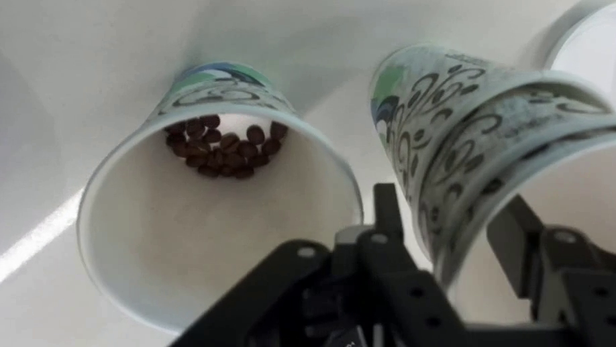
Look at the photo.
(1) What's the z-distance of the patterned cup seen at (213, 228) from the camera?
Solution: 22.5 cm.
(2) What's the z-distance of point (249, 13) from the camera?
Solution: 24.1 cm.
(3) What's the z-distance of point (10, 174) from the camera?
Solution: 26.1 cm.
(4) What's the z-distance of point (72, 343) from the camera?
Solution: 31.7 cm.
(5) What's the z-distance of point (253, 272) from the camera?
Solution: 11.5 cm.
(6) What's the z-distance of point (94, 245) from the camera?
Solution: 15.7 cm.
